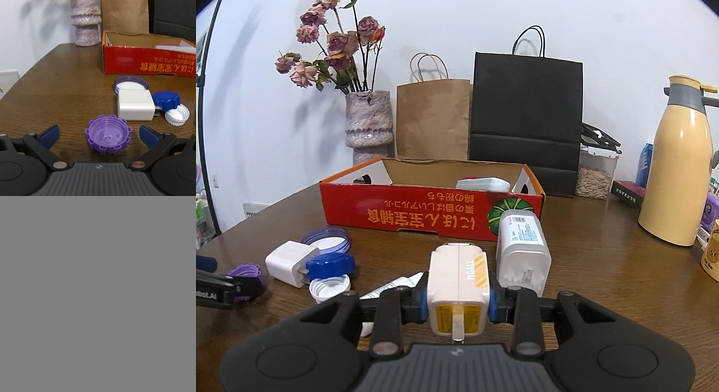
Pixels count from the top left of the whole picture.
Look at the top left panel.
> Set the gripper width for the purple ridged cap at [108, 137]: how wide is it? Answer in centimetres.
~5.1 centimetres.
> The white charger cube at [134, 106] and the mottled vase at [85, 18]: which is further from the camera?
The mottled vase.
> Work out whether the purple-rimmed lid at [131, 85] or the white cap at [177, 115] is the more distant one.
The purple-rimmed lid.
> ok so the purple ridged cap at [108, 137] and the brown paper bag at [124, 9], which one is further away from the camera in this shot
The brown paper bag.
